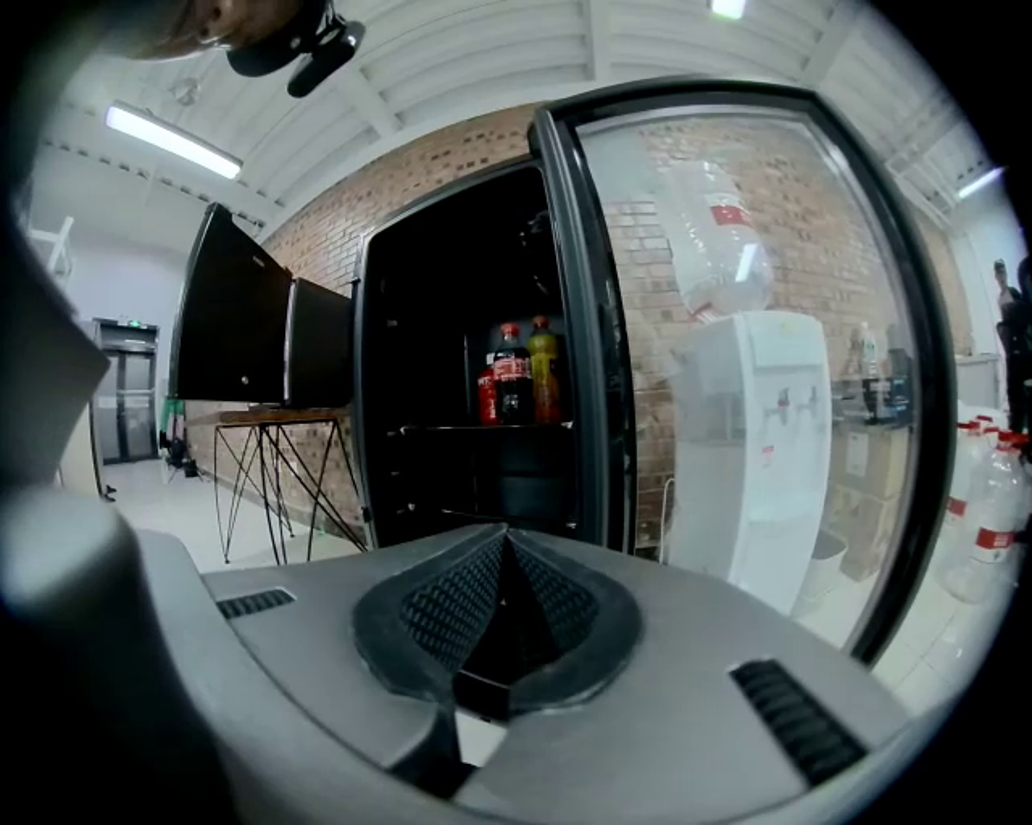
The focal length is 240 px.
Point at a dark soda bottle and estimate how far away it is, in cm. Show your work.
Pixel: (513, 385)
Edge pixels: (507, 322), (517, 422)
Apparent size = sqrt((517 - 507)**2 + (422 - 322)**2) = 100 px
Real size ~ 16.0 cm
Distance from the camera = focal length * real size / apparent size = 240 * 16.0 / 100 = 38.4 cm
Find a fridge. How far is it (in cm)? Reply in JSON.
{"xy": [707, 242], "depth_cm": 44.3}
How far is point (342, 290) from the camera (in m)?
1.06
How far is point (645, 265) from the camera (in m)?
0.80
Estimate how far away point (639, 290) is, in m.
0.81
